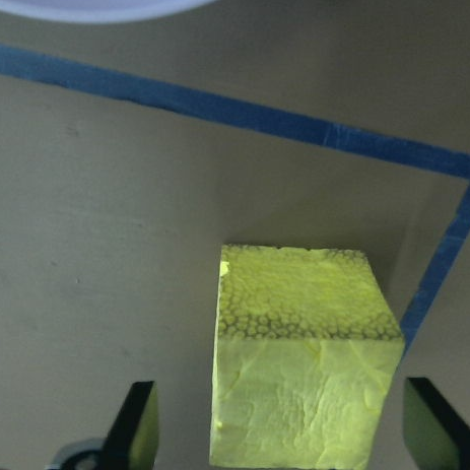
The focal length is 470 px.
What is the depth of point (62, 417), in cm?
24.1
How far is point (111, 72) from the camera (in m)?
0.163
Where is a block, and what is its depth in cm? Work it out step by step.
Pixel: (310, 343)
Endpoints: (214, 355), (397, 363)
Apparent size = √((397 − 214)² + (363 − 355)²) = 183 px
Real size ≈ 5.8 cm
Depth = focal length × real size ÷ apparent size = 470 × 5.8 ÷ 183 = 14.9 cm
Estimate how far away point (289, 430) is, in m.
0.164
